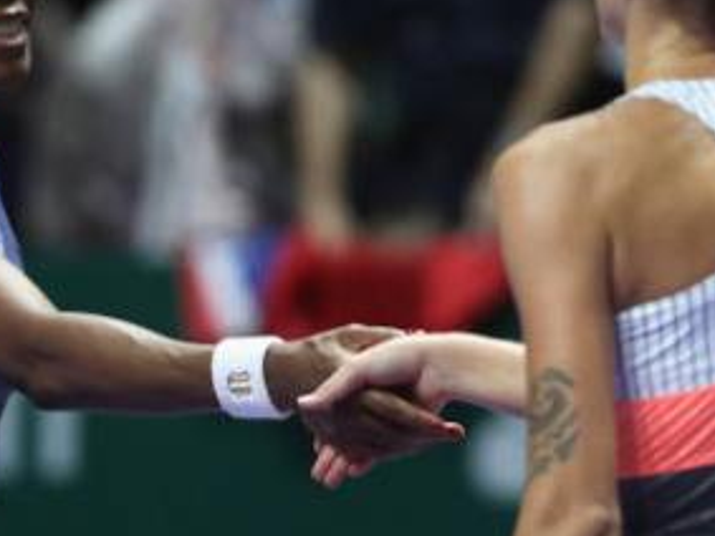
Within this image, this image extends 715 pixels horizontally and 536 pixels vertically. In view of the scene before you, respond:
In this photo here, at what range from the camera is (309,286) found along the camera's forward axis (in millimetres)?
15665

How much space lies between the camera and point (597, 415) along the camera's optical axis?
7842 millimetres

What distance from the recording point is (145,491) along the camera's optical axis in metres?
16.4

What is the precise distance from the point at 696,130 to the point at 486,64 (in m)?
7.54

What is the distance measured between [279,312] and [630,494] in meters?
7.70

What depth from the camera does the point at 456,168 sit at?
1589cm

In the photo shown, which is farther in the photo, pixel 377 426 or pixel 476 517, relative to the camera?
pixel 476 517

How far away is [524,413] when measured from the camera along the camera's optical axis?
8.26 meters

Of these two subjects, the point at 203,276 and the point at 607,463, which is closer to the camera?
the point at 607,463

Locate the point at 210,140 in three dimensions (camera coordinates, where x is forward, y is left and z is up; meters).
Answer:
(16.71, 0.38, 0.33)

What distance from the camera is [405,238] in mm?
15940

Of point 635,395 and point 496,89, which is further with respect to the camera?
point 496,89

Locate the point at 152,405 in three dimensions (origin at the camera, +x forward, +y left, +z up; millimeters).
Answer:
(8453, 271, -182)

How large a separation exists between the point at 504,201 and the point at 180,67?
9.00 metres

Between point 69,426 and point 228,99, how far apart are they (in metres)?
0.99

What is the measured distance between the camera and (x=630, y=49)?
27.5ft

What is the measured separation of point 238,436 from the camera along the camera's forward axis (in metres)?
16.3

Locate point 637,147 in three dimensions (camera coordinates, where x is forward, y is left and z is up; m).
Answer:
(8.00, -0.35, 0.15)

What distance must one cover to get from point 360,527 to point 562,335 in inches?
327

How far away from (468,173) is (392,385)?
23.5 ft

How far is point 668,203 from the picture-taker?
7.95 m
